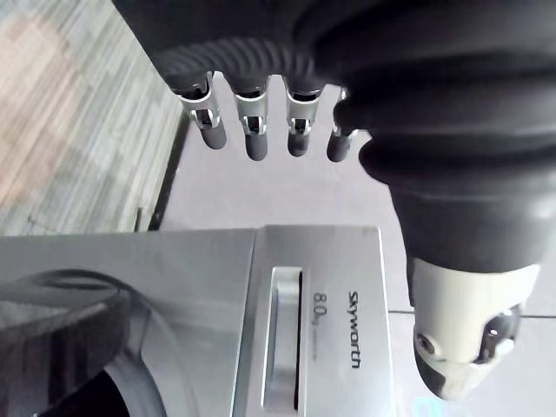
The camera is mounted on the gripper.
Between the point at 198,329 and the point at 210,101, the nearer to the camera turns out to be the point at 210,101.
In this image, the depth of the point at 421,327 is roughly 6.3 inches.
The distance from the camera to the point at 433,316 is 5.7 inches.
Between the point at 512,246 and the point at 473,348, the nearer to the camera turns out to be the point at 512,246.
Going straight from the point at 195,370 to the point at 210,101 covers 8.7 inches.
